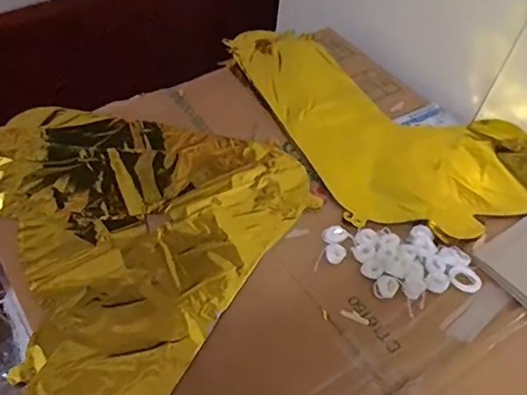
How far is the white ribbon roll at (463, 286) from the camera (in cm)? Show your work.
Edges: (449, 279), (481, 279)
Real size ~ 3.1 cm
Size in the image = 481 - 449 = 32 px
Focal length ~ 520 px
Distance = focal length * real size / size in the image = 520 * 3.1 / 32 = 50.4 cm
